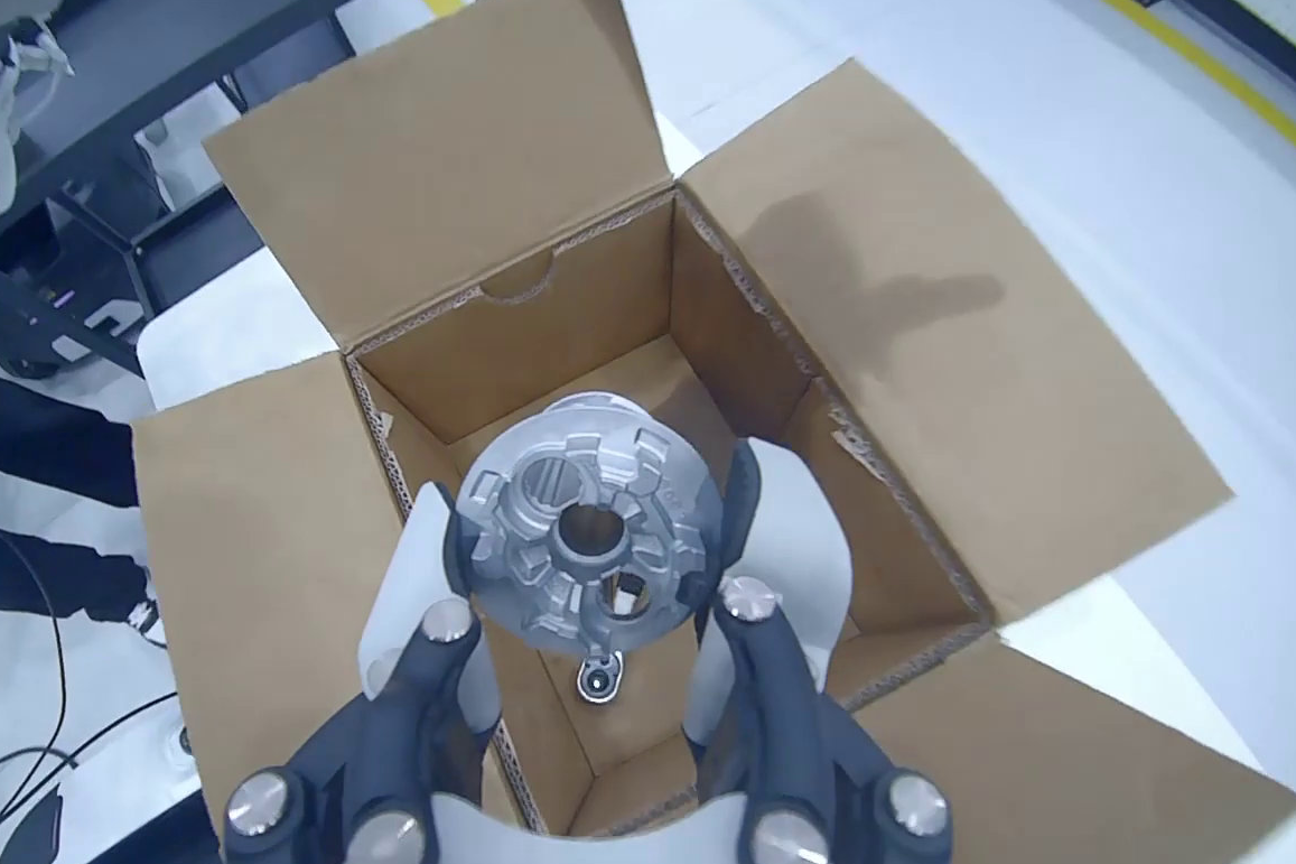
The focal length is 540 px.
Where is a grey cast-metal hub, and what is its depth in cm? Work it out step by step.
Pixel: (586, 540)
Opposite edges: (529, 418), (652, 642)
Span in pixels = √((652 - 529)² + (642 - 418)²) = 256 px
Actual span ≈ 5.4 cm
Depth = focal length · actual span / span in pixels = 540 · 5.4 / 256 = 11.4 cm
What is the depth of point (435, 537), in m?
0.10
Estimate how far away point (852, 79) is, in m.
0.31
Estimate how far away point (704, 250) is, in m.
0.33
